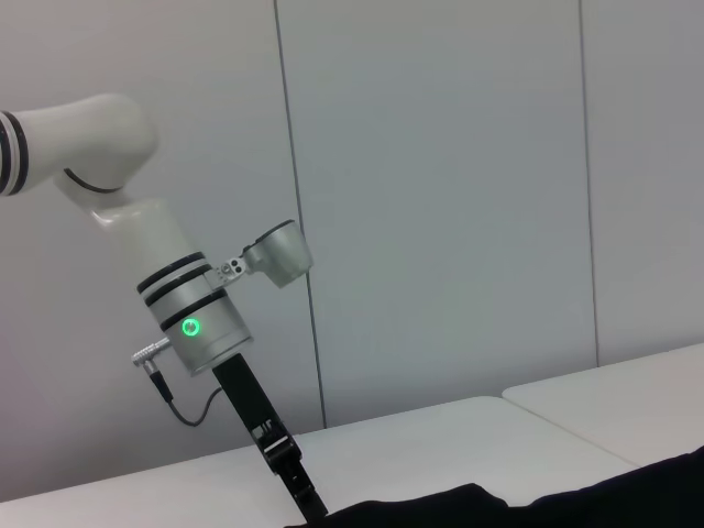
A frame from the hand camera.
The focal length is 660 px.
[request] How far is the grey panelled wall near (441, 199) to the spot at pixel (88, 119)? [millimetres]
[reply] Best guess: 487 millimetres.
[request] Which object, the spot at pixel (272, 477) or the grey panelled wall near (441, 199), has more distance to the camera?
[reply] The grey panelled wall near (441, 199), it's more distant.
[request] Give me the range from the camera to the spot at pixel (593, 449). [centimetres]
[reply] I'd estimate 65.3 centimetres.
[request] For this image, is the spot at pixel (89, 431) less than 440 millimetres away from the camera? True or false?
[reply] False.
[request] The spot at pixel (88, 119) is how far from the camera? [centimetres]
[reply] 45.7 centimetres from the camera.
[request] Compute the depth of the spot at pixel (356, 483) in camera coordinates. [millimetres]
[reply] Looks like 627 millimetres.
